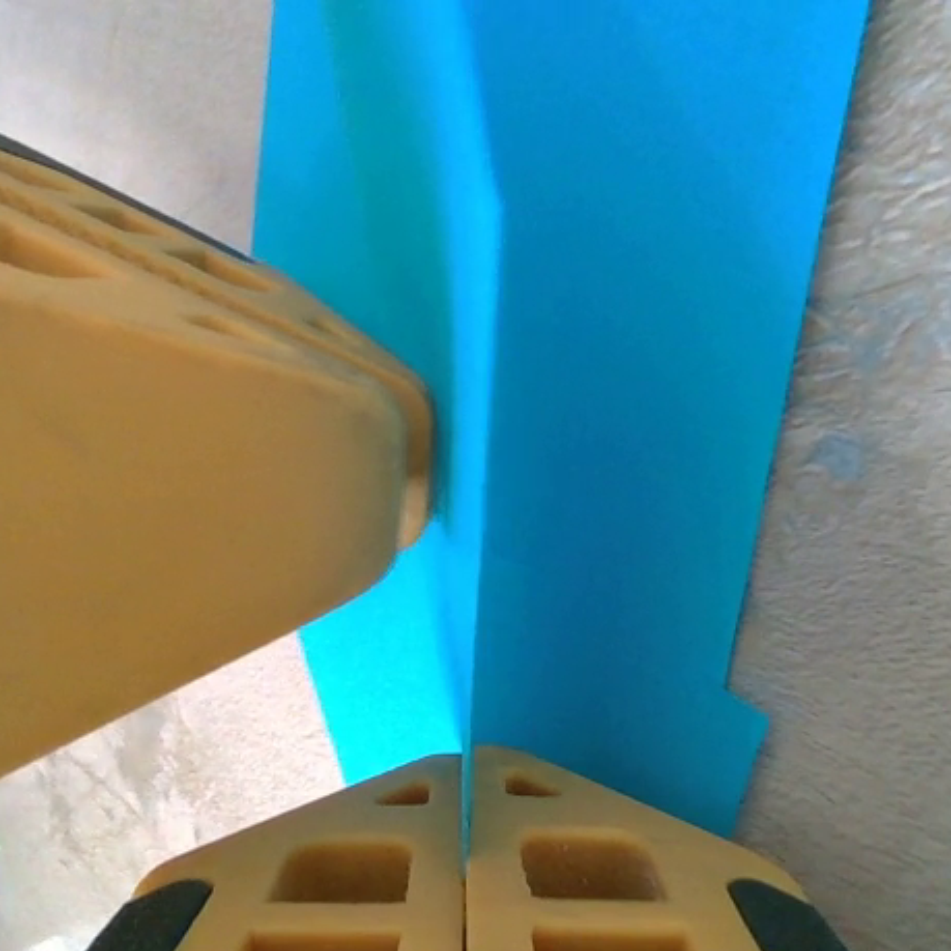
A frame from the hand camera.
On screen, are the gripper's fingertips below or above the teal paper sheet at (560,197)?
The gripper's fingertips appear below the teal paper sheet at (560,197) in the photo.
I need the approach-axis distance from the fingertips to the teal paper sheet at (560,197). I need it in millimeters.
12 mm along the approach axis.
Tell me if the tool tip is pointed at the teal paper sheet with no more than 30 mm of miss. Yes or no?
no
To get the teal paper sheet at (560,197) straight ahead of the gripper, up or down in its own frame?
Shift up.
